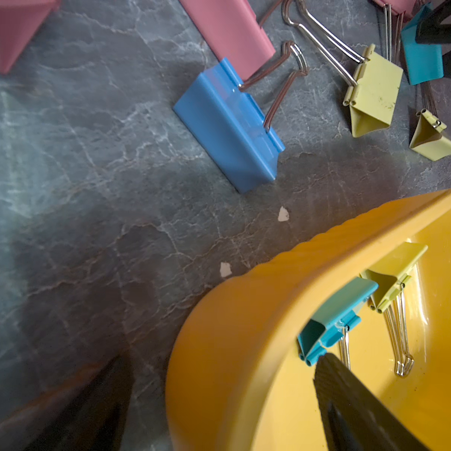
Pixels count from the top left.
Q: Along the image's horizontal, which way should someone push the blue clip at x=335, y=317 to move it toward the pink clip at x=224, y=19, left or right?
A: left
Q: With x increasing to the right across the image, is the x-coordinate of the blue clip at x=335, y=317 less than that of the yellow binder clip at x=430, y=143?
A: yes
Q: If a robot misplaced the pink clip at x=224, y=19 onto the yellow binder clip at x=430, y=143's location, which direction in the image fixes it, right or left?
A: left
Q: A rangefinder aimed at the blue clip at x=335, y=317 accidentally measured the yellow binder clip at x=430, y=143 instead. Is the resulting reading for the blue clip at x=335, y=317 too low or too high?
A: too high
